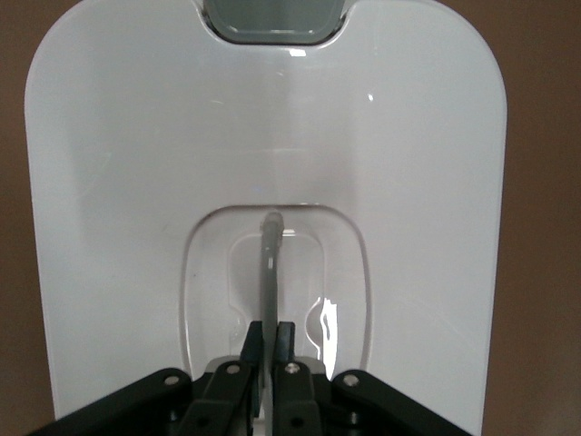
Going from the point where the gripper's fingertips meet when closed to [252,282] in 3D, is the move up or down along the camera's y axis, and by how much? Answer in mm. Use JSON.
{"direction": "up", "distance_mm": 31}

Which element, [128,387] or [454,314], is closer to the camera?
[128,387]

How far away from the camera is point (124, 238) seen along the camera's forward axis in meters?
0.170

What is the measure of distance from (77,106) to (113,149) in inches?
0.93

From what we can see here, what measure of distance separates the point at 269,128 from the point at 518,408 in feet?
1.567

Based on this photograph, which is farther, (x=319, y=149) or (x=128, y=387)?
(x=319, y=149)

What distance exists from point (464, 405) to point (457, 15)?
0.196 m

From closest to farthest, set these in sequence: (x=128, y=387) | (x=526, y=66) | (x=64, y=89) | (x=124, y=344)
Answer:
(x=128, y=387) → (x=64, y=89) → (x=124, y=344) → (x=526, y=66)

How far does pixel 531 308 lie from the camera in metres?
0.410

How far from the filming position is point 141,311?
176 millimetres

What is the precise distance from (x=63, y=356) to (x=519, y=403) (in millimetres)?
493

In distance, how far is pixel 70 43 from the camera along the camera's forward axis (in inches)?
5.98

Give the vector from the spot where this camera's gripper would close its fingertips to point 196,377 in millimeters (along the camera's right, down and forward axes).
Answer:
(-43, 24, 29)

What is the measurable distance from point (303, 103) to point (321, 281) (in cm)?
8.7

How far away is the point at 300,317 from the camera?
0.181 meters

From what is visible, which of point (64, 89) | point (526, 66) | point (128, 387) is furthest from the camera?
point (526, 66)

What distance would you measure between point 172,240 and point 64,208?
0.052 meters

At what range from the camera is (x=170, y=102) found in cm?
16.0

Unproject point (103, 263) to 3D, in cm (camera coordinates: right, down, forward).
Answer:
(-9.3, 2.0, 17.0)

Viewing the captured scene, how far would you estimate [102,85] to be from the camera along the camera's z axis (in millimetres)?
156

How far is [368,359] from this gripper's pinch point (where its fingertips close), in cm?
5.4

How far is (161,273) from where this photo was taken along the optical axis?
17.5 centimetres

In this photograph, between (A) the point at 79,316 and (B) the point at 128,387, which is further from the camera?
(A) the point at 79,316

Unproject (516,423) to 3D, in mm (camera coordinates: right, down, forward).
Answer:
(275, 249, 431)

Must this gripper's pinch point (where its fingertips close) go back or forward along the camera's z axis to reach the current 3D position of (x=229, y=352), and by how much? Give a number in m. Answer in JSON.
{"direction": "forward", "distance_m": 0.021}

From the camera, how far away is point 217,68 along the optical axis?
0.514 ft

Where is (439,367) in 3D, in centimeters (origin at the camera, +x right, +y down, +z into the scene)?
(7.7, 7.7, 18.4)
